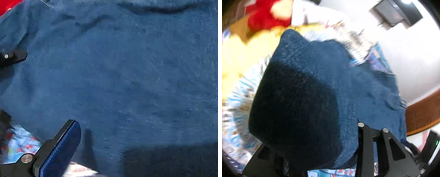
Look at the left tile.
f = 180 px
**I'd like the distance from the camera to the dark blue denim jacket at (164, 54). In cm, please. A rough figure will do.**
Approx. 16 cm

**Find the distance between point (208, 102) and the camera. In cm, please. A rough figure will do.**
Approx. 13 cm

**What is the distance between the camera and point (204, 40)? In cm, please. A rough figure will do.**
Approx. 14 cm

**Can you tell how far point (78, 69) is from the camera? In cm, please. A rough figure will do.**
Approx. 19 cm

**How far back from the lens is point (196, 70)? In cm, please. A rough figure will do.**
Approx. 14 cm

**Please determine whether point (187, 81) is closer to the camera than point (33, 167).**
No

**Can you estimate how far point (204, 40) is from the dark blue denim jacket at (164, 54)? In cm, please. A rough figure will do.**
Approx. 4 cm

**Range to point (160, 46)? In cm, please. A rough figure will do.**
Approx. 16 cm

